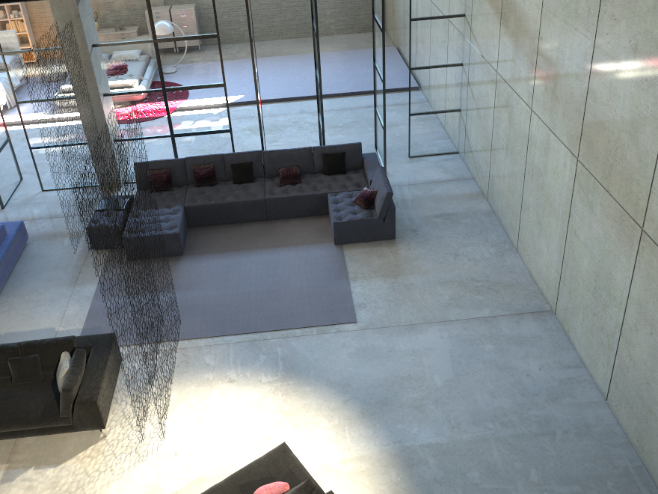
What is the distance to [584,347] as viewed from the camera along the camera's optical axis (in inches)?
311

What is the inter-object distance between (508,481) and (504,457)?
0.88ft

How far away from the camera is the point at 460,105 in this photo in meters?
11.8

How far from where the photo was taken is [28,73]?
10699 millimetres

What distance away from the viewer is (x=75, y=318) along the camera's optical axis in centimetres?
908

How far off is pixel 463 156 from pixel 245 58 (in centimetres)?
798

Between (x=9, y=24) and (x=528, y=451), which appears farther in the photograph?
(x=9, y=24)

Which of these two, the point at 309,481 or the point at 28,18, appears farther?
the point at 28,18

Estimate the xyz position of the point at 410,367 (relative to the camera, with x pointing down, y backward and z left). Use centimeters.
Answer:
(141, -808, -96)

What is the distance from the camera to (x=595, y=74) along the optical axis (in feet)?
21.8

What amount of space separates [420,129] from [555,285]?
4.56m

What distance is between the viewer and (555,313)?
28.4ft

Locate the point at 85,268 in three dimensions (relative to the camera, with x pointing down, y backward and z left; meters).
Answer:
(0.32, -9.99, 3.68)

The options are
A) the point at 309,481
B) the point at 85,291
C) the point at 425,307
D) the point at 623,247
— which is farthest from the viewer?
the point at 85,291

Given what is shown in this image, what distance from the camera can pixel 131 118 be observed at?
37.2 ft

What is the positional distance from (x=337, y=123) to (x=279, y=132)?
4.12ft

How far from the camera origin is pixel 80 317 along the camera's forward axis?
29.8 feet

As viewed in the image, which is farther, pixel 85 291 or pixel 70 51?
pixel 70 51

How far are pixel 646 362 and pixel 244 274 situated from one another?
5.35m

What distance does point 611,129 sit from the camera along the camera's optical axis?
21.3 ft

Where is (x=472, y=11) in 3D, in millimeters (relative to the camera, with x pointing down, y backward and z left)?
(-3831, -10379, -2361)

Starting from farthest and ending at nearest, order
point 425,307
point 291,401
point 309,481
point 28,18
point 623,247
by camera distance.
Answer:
1. point 28,18
2. point 425,307
3. point 291,401
4. point 623,247
5. point 309,481

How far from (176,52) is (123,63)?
0.92m
